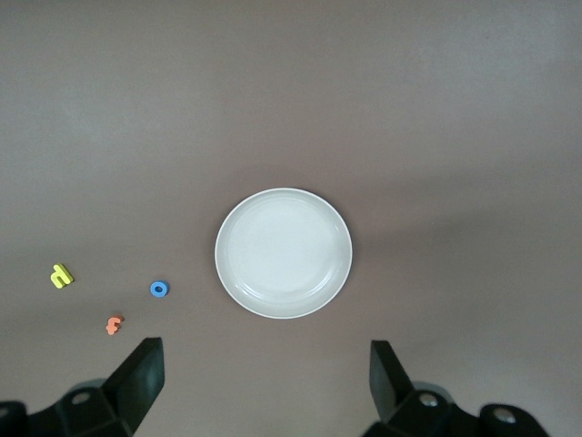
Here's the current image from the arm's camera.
est. distance the surface at x=348, y=24 to the beige plate at x=284, y=254 (cm) = 33
depth at the beige plate at x=284, y=254 (cm) = 53
the surface at x=312, y=254 depth (from camera) (cm) = 53
